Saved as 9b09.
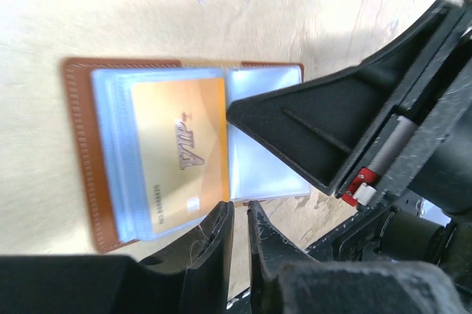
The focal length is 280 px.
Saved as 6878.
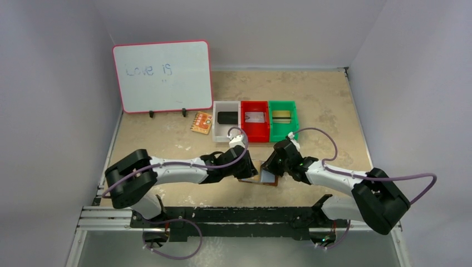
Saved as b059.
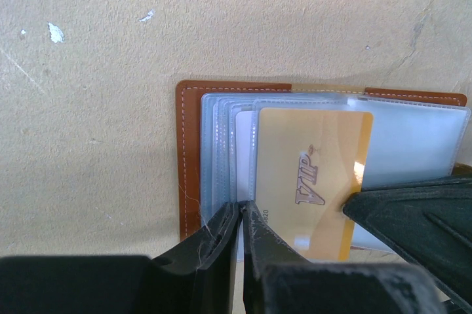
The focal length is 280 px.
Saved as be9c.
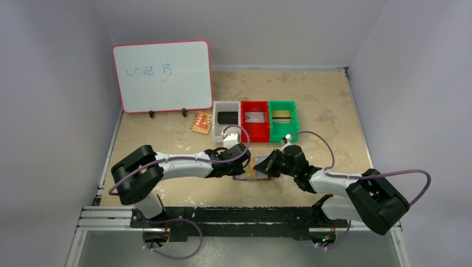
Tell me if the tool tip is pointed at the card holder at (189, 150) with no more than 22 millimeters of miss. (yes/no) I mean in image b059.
No.

